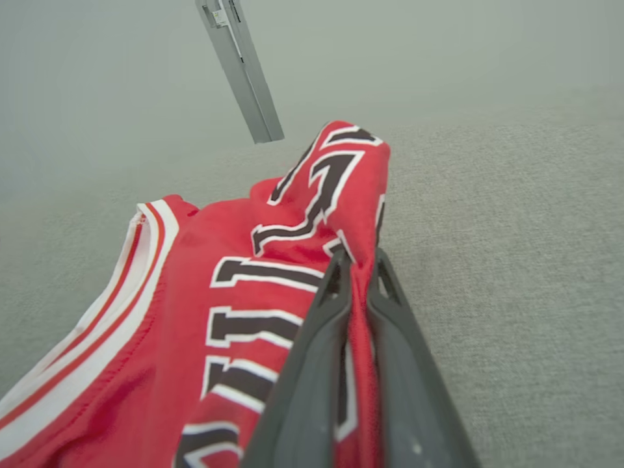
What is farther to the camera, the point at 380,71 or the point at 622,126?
the point at 380,71

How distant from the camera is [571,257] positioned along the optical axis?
6.52 inches

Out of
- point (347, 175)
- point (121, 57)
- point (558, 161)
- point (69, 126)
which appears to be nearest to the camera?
point (347, 175)

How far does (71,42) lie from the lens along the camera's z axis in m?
0.64

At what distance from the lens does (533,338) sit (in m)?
0.14

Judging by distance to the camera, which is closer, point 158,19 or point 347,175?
point 347,175

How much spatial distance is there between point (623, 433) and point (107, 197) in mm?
463

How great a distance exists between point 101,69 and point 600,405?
0.87 m

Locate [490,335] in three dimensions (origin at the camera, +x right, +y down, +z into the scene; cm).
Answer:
(8.8, 5.0, 14.9)

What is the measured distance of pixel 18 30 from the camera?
0.64 meters

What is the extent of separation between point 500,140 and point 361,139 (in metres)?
0.22

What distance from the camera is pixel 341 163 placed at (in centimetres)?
10.6

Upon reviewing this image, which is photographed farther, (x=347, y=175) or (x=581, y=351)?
(x=581, y=351)

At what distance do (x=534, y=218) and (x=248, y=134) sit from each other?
641 mm

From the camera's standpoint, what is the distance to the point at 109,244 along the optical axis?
11.74 inches

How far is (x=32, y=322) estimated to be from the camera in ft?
0.81

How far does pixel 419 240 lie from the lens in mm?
203

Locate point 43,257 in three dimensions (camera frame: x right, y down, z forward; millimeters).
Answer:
(-245, 22, 313)

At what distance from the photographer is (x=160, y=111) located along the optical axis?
71.7 cm

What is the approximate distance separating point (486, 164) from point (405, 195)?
7.3 cm

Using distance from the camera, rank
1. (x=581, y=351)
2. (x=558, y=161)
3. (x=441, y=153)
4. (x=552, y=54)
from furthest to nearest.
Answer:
(x=552, y=54) → (x=441, y=153) → (x=558, y=161) → (x=581, y=351)

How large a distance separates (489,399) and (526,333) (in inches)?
1.53

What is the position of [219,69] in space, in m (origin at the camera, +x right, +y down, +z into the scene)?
(-0.179, -0.322, 0.642)
